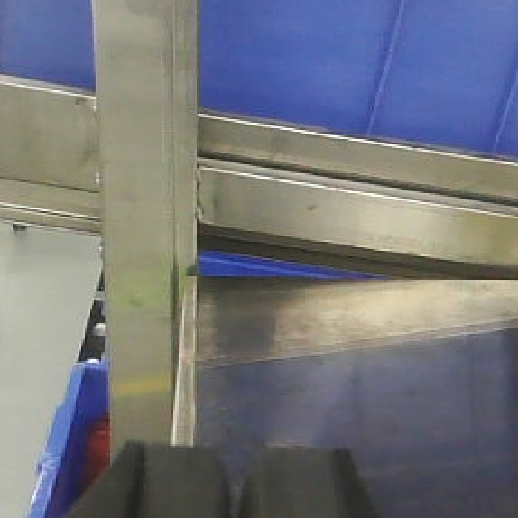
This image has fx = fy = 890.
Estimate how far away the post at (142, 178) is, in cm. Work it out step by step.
Physical span ≈ 6.1 cm
Edges: (101, 178), (195, 178)
Apparent span = 195 − 101 = 94 px
Distance = focal length × physical span ÷ apparent span = 890 × 6.1 ÷ 94 = 57.8 cm
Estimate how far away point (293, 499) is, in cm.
9.9
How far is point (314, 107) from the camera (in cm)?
67.3
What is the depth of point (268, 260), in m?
0.631
